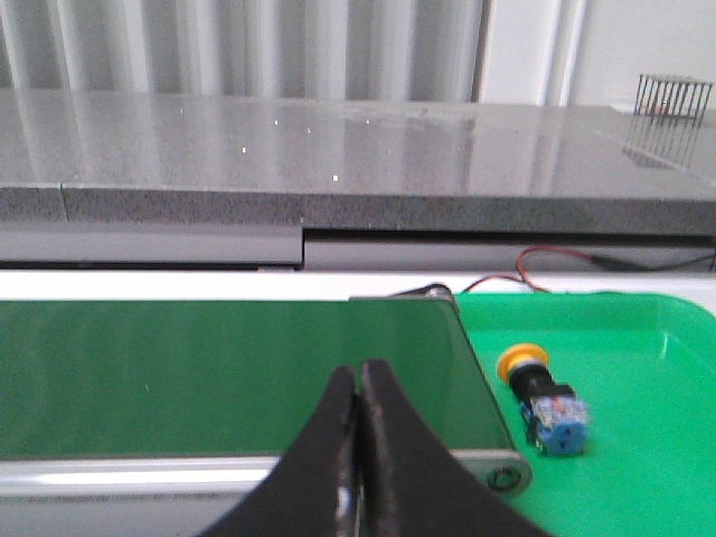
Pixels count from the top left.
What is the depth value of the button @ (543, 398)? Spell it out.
thirty-five centimetres

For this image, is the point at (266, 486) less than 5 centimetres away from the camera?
no

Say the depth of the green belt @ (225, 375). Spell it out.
thirty-one centimetres

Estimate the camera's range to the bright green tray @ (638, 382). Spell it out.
forty-two centimetres

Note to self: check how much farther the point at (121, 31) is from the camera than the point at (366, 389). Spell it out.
eighty-eight centimetres

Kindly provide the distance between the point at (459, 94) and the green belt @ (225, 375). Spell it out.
eighty-nine centimetres

